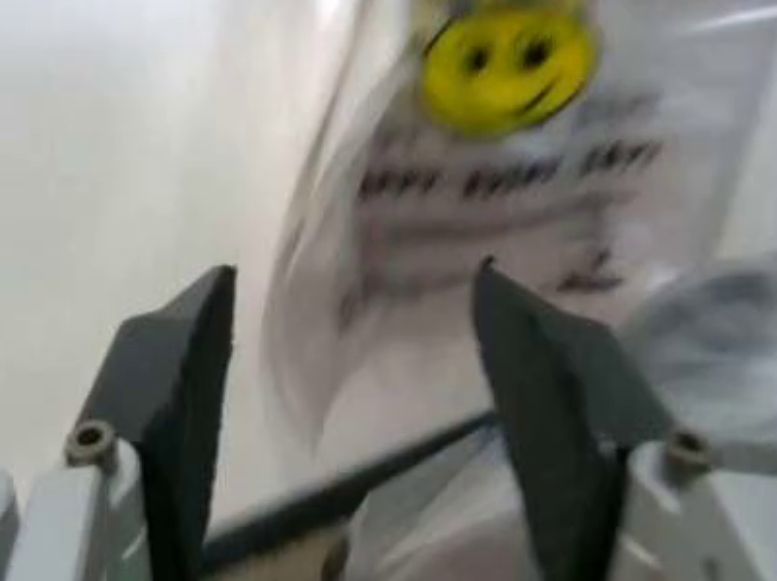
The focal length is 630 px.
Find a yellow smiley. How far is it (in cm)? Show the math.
Pixel: (504, 66)
Opposite edges: (420, 93), (596, 39)
Size in the image = sqrt((596 - 420)^2 + (93 - 39)^2) = 184 px
Physical size ≈ 10.3 cm
Depth = focal length * physical size / size in the image = 630 * 10.3 / 184 = 35.3 cm
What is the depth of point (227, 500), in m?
0.544
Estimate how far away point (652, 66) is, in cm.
37.5
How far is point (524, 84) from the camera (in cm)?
37.3
